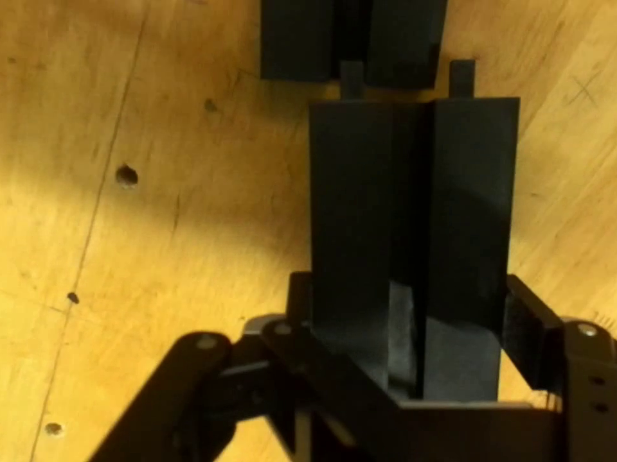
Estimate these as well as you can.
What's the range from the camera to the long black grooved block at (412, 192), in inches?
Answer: 6.4 in.
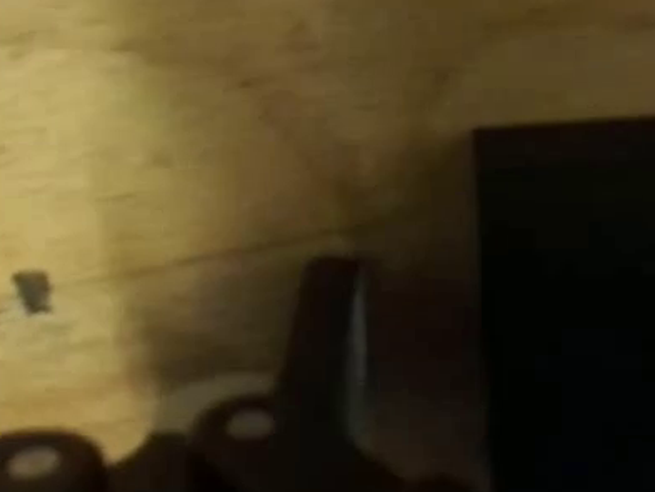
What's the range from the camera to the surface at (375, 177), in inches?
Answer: 6.0 in.
